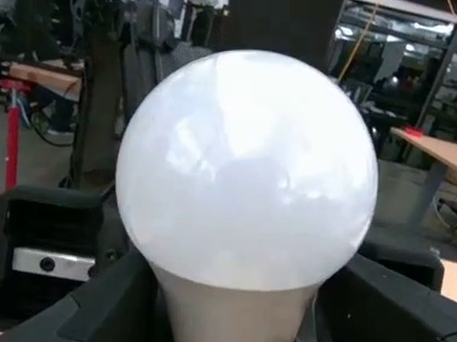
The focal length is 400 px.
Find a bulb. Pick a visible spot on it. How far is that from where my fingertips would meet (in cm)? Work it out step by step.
Where the fingertips would meet: pixel (248, 259), depth ≈ 10.9 cm
Bulb: pixel (245, 176), depth ≈ 6.4 cm
Ahead = object depth − fingertip depth = 6.4 − 10.9 = -4.5 cm
Right of the fingertips ≈ -0.5 cm
Down from the fingertips ≈ -2.1 cm
Distance = √(ahead² + right² + down²) = √((-4.5)² + (-0.5)² + (-2.1)²) = 5.0 cm
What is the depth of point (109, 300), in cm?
7.1
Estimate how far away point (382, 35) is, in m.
4.175
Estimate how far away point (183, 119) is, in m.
0.068
